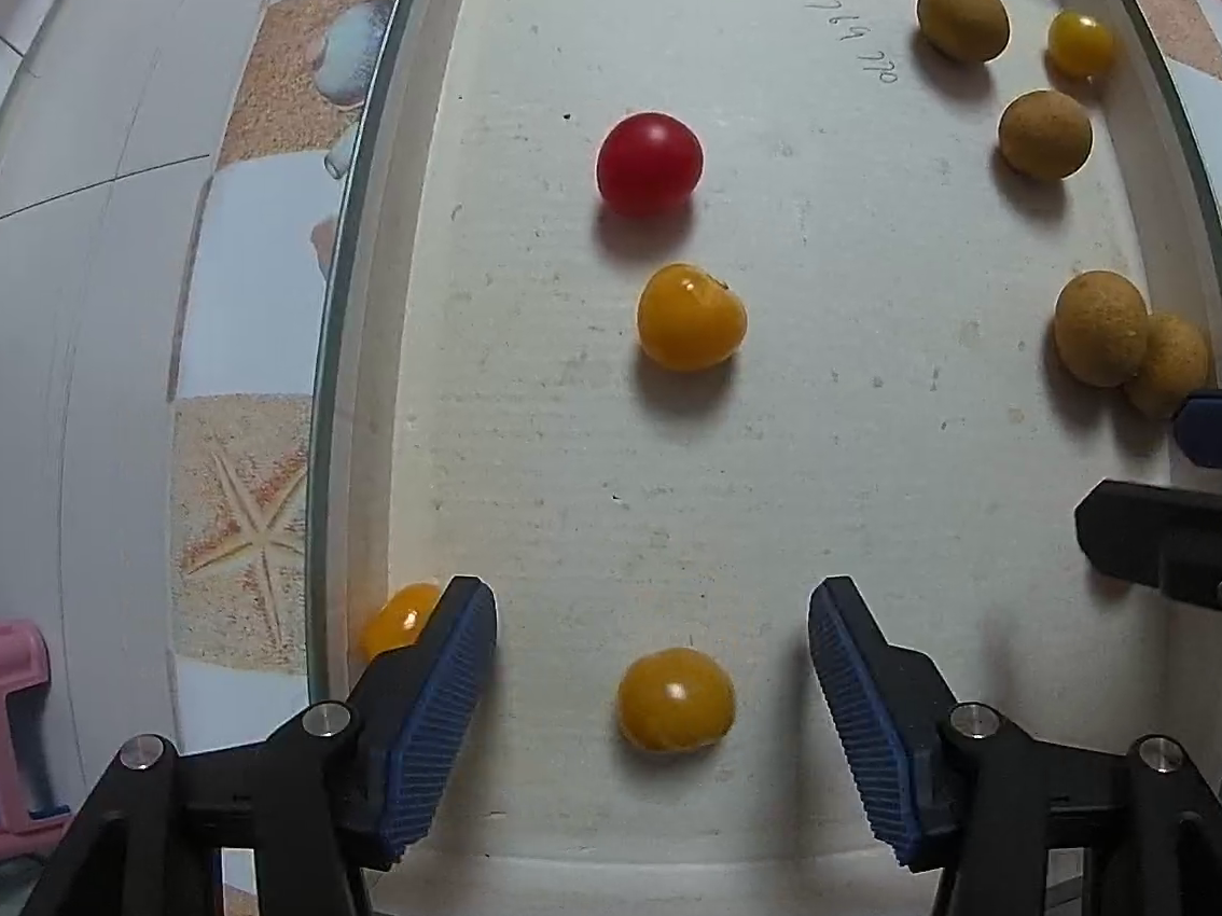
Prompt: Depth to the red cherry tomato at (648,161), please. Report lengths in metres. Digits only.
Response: 0.133

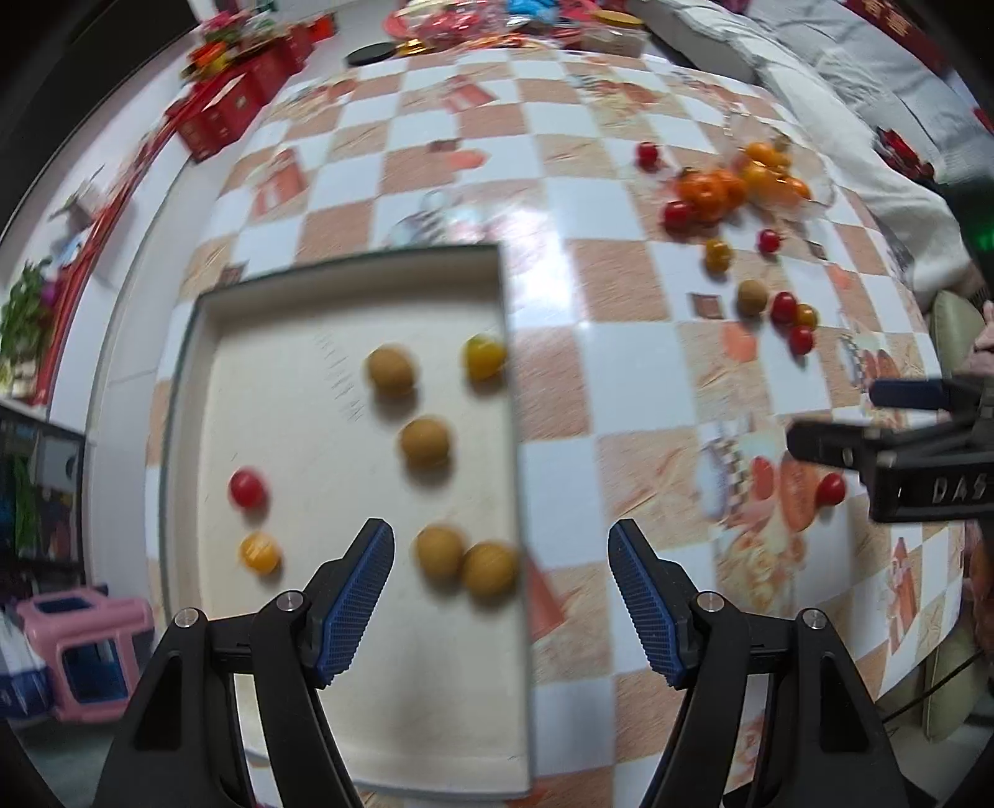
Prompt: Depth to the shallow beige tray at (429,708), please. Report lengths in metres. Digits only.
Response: 0.163

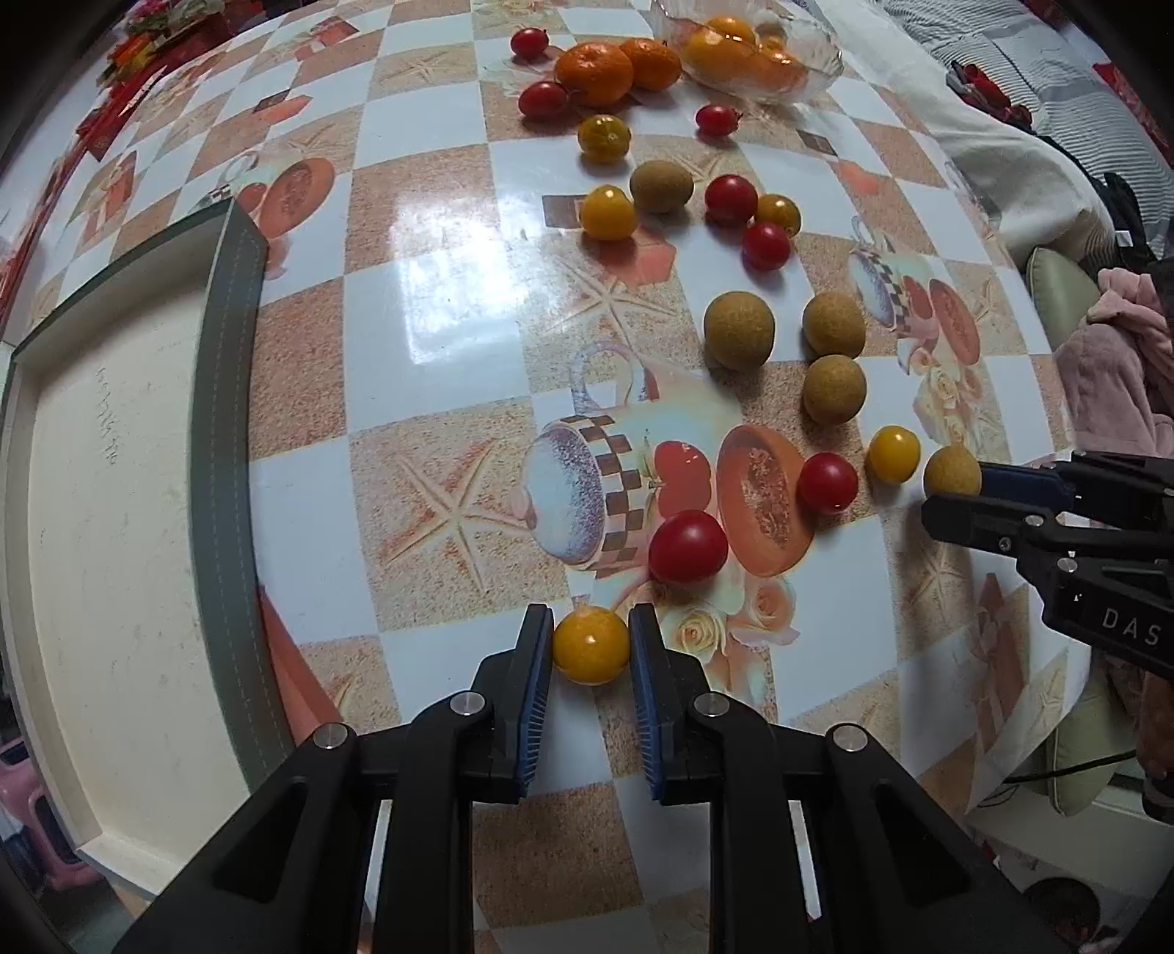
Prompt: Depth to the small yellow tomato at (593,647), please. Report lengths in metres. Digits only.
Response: 0.112

